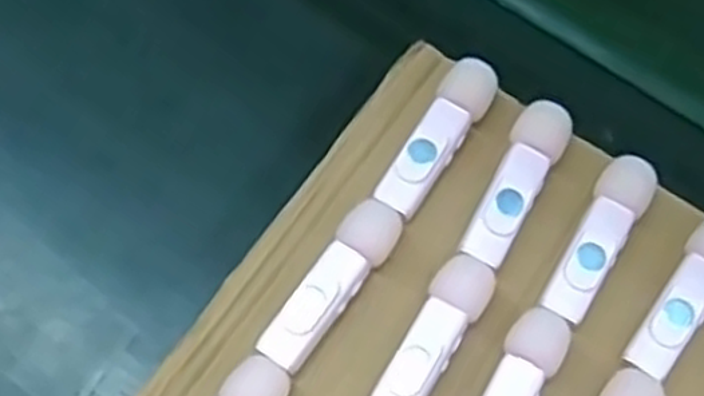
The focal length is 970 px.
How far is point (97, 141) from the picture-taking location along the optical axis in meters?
0.411

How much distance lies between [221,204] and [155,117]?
0.163 feet

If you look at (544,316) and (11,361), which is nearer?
(544,316)

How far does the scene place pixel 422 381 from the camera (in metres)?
0.312

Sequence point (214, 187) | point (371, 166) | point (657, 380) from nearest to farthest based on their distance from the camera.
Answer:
point (657, 380)
point (371, 166)
point (214, 187)

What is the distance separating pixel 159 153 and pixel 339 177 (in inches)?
3.64

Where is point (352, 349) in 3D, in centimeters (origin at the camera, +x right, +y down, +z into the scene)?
(0.0, 5.2, 33.0)

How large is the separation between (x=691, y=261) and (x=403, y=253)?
9.9 cm

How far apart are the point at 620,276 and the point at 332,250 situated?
10.0 cm

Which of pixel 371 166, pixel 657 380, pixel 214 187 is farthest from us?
pixel 214 187

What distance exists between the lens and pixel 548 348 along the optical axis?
31.7cm

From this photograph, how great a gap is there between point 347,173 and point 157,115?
103mm

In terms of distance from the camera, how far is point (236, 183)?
0.404 m

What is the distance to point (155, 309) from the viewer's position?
383mm

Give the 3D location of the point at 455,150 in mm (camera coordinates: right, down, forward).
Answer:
(37, -17, 347)

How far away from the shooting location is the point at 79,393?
0.369m

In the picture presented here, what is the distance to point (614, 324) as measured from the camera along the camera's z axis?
0.326m

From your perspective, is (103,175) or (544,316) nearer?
(544,316)

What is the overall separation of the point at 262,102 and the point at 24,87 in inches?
3.95

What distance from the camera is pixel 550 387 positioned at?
1.062ft

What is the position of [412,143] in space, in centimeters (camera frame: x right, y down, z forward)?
(2.1, -1.9, 34.0)

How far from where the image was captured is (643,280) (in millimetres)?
331

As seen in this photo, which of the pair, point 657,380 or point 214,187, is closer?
point 657,380
